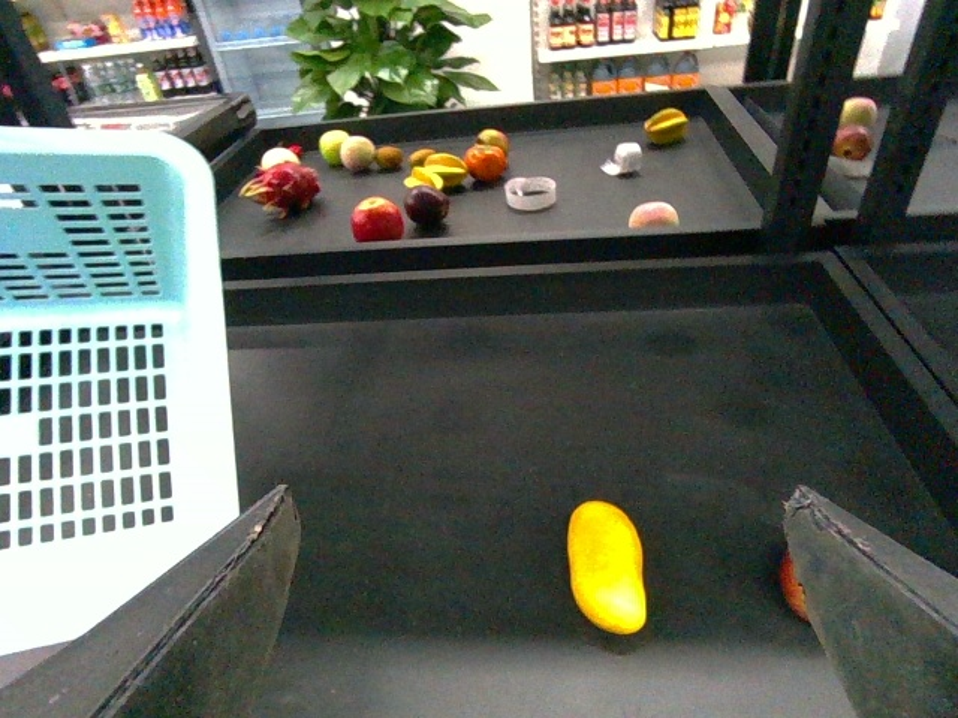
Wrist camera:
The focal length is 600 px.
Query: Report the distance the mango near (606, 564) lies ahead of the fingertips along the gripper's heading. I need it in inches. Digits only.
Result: 10.6
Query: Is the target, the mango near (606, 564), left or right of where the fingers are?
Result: right
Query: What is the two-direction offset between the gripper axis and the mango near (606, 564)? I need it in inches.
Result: right 3.8; down 12.7
